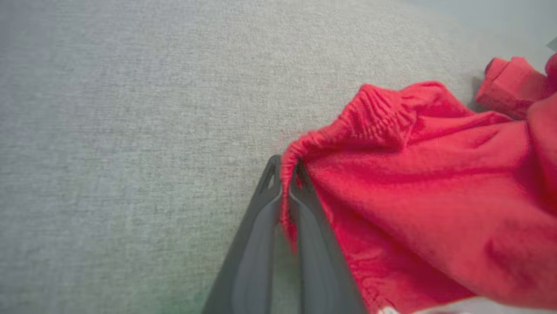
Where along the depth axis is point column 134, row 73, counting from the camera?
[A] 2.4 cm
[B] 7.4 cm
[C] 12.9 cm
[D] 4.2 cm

C

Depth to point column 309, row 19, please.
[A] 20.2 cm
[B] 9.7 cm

A

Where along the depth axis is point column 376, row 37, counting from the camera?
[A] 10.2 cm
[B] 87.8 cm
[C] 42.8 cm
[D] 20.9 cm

D

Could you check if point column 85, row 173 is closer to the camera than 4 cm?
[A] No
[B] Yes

A

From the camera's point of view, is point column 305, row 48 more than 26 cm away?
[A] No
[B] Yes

A

